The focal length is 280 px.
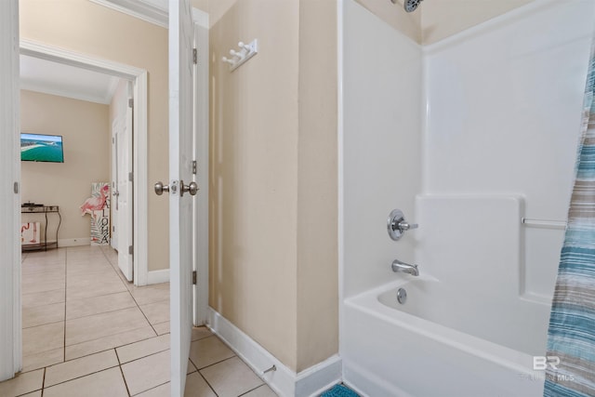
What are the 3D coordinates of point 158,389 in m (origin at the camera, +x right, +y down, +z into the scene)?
(-0.59, 0.81, 1.18)

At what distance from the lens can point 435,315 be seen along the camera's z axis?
1.47 meters

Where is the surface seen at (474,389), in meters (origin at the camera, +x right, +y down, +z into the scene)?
(0.51, 0.55, 0.79)

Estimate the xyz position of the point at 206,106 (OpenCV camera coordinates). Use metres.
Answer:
(-0.55, -0.55, 1.67)

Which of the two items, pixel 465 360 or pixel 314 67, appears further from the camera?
pixel 314 67

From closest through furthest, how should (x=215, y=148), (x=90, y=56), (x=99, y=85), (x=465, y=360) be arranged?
(x=465, y=360) → (x=215, y=148) → (x=90, y=56) → (x=99, y=85)

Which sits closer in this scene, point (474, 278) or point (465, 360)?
point (465, 360)

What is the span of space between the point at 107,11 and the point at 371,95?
251 centimetres

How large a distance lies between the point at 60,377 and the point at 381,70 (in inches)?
82.7

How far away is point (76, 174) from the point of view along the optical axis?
15.5ft

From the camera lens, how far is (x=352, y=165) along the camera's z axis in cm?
126

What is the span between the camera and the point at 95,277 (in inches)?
110

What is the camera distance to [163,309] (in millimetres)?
2041

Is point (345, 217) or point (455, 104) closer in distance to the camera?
point (345, 217)

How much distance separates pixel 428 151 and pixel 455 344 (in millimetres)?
1142

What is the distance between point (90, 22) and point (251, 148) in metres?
2.19

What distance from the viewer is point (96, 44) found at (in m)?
2.37

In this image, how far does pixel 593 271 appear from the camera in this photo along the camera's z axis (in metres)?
0.63

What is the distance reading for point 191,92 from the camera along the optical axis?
5.28 feet

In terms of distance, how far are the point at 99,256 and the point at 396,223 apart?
4.08 m

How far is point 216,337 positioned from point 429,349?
1.19m

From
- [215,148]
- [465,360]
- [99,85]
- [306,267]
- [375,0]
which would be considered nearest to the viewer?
[465,360]

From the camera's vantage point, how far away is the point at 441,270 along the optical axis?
1.52 m
